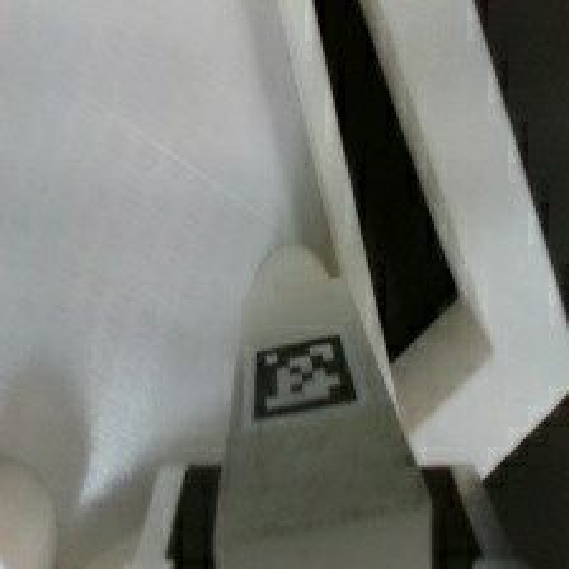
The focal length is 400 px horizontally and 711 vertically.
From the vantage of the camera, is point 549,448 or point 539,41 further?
point 549,448

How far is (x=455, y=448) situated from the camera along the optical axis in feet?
0.405

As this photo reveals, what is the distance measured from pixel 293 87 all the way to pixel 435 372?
67 mm

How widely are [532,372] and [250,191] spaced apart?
89 mm

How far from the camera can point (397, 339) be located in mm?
142

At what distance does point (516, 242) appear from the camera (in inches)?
4.44

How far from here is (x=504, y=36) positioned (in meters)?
0.130

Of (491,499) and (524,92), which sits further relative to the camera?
(491,499)

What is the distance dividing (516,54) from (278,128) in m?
0.080

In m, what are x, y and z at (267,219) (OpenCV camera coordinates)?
(-0.006, -0.010, 0.119)

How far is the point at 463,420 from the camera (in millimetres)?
122

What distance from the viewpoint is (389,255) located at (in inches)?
5.43

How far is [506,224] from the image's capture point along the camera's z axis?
4.41 inches

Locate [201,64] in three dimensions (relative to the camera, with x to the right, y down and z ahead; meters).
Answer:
(-0.024, -0.034, 0.112)

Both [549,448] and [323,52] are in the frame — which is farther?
[549,448]

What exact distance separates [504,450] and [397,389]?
3.3cm

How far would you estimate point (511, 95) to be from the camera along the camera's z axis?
0.133m

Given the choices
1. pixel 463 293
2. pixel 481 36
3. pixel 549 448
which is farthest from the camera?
pixel 549 448

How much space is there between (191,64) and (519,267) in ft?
0.320

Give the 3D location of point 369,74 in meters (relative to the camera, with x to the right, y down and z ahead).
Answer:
(0.026, -0.037, 0.129)

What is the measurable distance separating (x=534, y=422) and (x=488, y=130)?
0.174 feet

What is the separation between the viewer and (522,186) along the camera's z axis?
0.361ft

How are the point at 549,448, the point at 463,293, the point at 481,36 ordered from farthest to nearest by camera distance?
the point at 549,448 > the point at 463,293 > the point at 481,36
